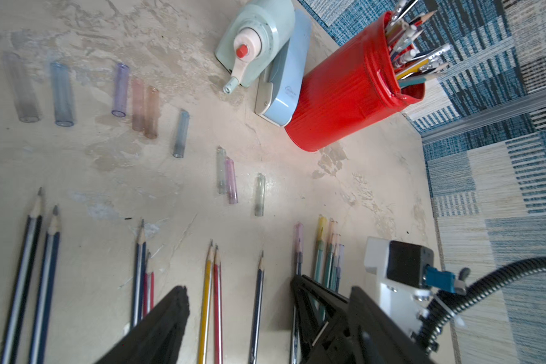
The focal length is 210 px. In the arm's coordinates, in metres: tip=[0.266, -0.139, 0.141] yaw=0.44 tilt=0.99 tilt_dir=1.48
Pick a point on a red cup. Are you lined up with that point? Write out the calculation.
Red cup: at (345, 106)
Going straight down, the gripper lands at: (184, 277)
Offset right in the picture: about 0.134 m
Offset up in the picture: about 0.176 m
Picture right, in the arm's axes = (cos(yaw), sin(yaw)) = (cos(0.44), sin(0.44)) = (0.905, 0.426)
Picture up, in the arm's axes = (-sin(yaw), cos(yaw)) = (-0.426, 0.905)
Move = offset right * picture right + offset up * picture up = 0.134 * (0.905, 0.426) + 0.176 * (-0.426, 0.905) = (0.046, 0.216) m
Goal = tip + move = (0.266, -0.139) + (0.046, 0.216) = (0.312, 0.077) m
Length of the move = sqrt(0.046^2 + 0.216^2) = 0.221 m
Lined up (within 0.02 m)? 0.221 >= 0.02, so no
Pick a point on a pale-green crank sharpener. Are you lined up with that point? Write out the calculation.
Pale-green crank sharpener: at (262, 35)
Going straight down, the gripper lands at: (184, 277)
Offset right in the picture: about 0.024 m
Offset up in the picture: about 0.218 m
Picture right, in the arm's axes = (cos(yaw), sin(yaw)) = (cos(0.44), sin(0.44)) = (0.905, 0.426)
Picture up, in the arm's axes = (-sin(yaw), cos(yaw)) = (-0.426, 0.905)
Move = offset right * picture right + offset up * picture up = 0.024 * (0.905, 0.426) + 0.218 * (-0.426, 0.905) = (-0.071, 0.208) m
Goal = tip + move = (0.266, -0.139) + (-0.071, 0.208) = (0.195, 0.069) m
Length of the move = sqrt((-0.071)^2 + 0.208^2) = 0.220 m
Lined up (within 0.02 m)? 0.220 >= 0.02, so no
